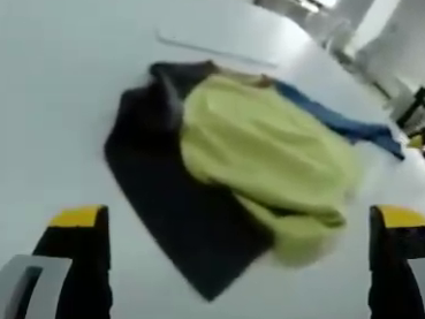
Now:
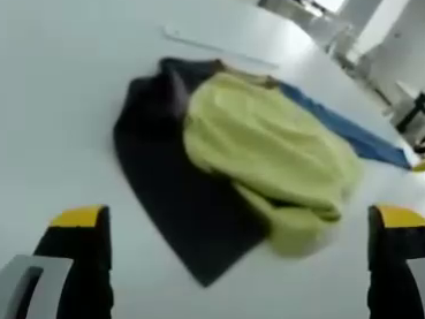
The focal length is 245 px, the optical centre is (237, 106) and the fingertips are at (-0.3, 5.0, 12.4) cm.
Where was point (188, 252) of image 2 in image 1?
[188, 265]
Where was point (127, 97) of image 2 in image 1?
[119, 108]
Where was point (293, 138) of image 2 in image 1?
[291, 141]
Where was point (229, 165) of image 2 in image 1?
[228, 174]
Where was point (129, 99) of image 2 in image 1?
[122, 111]
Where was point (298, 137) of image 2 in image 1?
[297, 140]
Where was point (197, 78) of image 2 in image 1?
[189, 83]
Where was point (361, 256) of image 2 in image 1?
[362, 257]
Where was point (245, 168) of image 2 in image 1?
[245, 177]
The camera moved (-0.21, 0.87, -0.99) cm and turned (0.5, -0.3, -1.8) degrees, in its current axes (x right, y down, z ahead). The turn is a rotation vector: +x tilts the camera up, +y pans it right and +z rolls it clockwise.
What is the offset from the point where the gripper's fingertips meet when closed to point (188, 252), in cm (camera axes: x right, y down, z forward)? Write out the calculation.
Same point in image 1: (188, 265)
Lens distortion: too large to triangulate
Estimated depth ≈ 17.1 cm
Right of the camera ≈ -4.0 cm
Down from the camera ≈ 11.9 cm
Offset = (right, down, depth) - fingertips = (-4.0, 11.9, 17.1) - (-0.3, 5.0, 12.4) = (-3.7, 6.9, 4.7) cm
Is that point where the fingertips would close? no
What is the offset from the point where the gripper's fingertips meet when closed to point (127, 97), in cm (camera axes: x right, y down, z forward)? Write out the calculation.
Same point in image 1: (119, 108)
Lens distortion: too large to triangulate
Estimated depth ≈ 24.1 cm
Right of the camera ≈ -11.7 cm
Down from the camera ≈ -1.0 cm
Offset = (right, down, depth) - fingertips = (-11.7, -1.0, 24.1) - (-0.3, 5.0, 12.4) = (-11.4, -6.0, 11.7) cm
Is that point where the fingertips would close? no
